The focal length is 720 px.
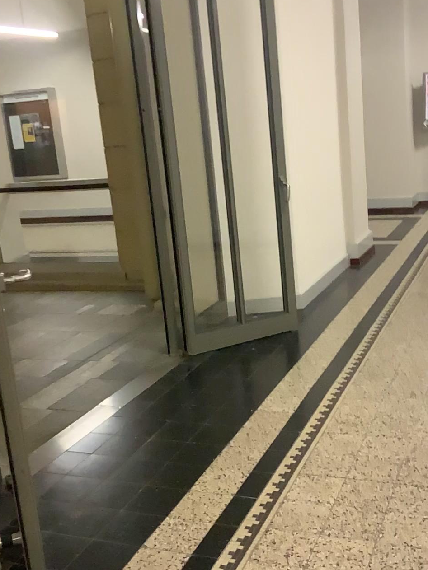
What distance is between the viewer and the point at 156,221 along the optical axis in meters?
4.54

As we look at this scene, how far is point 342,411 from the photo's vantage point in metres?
3.58

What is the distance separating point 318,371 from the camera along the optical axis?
413cm

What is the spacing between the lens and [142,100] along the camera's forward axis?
14.2 ft

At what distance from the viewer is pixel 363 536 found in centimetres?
252

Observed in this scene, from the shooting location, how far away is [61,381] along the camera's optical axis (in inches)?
171

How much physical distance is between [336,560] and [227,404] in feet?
4.89

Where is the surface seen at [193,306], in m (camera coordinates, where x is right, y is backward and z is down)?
(-0.14, -4.88, 0.15)

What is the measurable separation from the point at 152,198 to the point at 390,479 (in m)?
2.35

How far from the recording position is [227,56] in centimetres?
450

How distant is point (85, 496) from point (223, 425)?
844mm

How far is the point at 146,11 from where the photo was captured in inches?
165

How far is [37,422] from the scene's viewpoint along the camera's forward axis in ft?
12.5

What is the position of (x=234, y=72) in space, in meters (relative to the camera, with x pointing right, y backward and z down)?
(0.13, -4.54, -1.34)

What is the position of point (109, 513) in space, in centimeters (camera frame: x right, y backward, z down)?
(-41, -286, 89)
